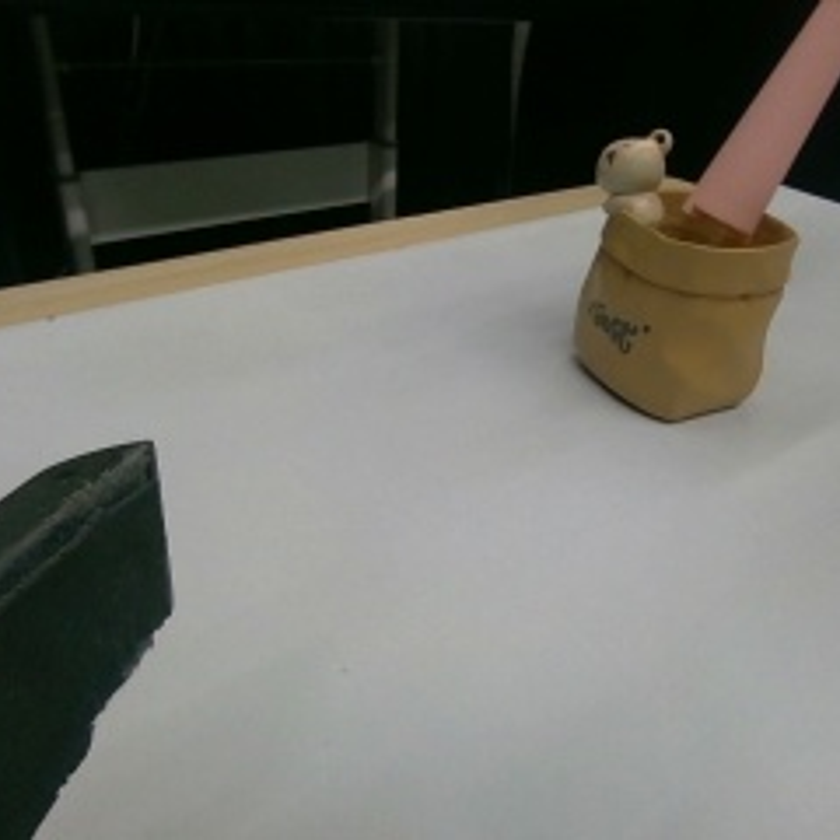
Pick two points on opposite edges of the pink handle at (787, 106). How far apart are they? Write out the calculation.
Actual size ≈ 2.3 cm
Endpoints: (761, 91), (812, 121)
Apparent size = sqrt((812 - 761)^2 + (121 - 91)^2) = 59 px
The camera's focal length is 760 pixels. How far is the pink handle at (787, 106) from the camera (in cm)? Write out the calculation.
Distance = focal length * actual size / apparent size = 760 * 2.3 / 59 = 29.6 cm
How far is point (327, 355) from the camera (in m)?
0.347
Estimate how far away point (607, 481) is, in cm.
28.3
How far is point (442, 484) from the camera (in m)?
0.274
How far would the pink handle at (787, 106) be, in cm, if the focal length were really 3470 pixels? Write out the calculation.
Distance = focal length * actual size / apparent size = 3470 * 2.3 / 59 = 135.3 cm
